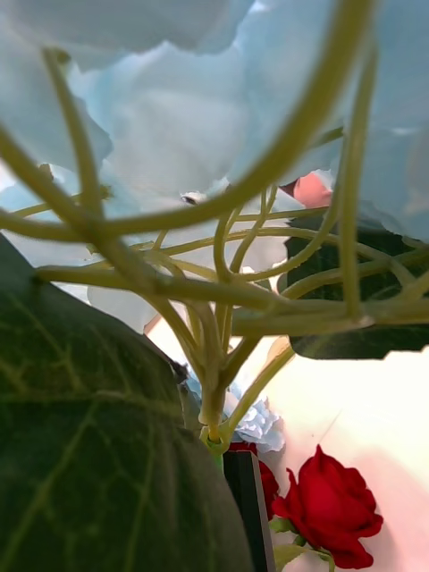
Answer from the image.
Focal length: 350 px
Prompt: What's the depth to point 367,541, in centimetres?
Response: About 30.2 centimetres

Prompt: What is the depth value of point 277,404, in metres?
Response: About 0.440 metres

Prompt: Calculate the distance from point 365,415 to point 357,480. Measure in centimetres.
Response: About 7.4 centimetres

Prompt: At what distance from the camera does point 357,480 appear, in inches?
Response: About 12.4 inches

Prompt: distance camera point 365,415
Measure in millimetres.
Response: About 368 millimetres

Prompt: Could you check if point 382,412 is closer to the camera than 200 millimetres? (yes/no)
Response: No

